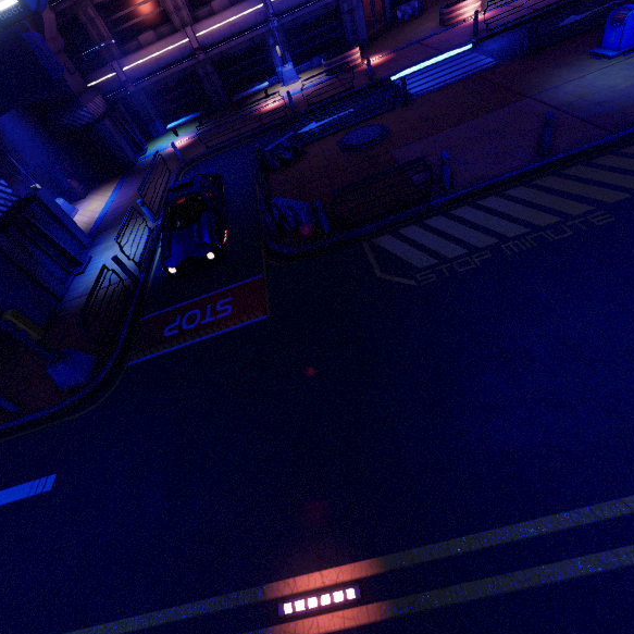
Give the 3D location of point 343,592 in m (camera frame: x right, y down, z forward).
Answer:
(0.35, 3.79, 4.88)

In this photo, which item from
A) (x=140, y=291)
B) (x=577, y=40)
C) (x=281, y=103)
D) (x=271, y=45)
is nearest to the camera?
(x=140, y=291)

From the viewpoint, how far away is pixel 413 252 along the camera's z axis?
896 cm

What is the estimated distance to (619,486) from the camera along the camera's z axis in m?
4.81

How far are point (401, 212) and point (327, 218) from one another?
2.30 metres

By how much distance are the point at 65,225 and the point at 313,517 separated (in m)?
15.1

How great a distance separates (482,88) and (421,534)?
15.5 metres

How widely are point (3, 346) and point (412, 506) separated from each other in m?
14.0

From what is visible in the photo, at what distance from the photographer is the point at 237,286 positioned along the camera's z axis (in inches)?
406

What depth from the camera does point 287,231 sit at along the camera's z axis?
1110cm

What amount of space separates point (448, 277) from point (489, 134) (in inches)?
251

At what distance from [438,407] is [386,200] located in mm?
6692

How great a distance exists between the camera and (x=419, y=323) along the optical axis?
7486mm

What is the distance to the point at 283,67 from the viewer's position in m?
22.1

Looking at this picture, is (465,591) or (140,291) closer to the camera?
(465,591)

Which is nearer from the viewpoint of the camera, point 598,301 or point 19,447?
point 598,301

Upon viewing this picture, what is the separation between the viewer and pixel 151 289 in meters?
11.7

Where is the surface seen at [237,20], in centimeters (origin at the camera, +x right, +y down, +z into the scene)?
(-479, -1784, 2045)

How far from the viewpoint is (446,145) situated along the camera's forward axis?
1157cm

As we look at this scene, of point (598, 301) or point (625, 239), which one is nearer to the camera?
point (598, 301)

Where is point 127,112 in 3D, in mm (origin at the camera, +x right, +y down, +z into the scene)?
(-13328, -14390, 23867)

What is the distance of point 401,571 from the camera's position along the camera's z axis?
4.89 meters

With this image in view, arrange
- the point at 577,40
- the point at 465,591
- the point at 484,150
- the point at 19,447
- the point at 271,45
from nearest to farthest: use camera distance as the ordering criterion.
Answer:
1. the point at 465,591
2. the point at 19,447
3. the point at 484,150
4. the point at 577,40
5. the point at 271,45
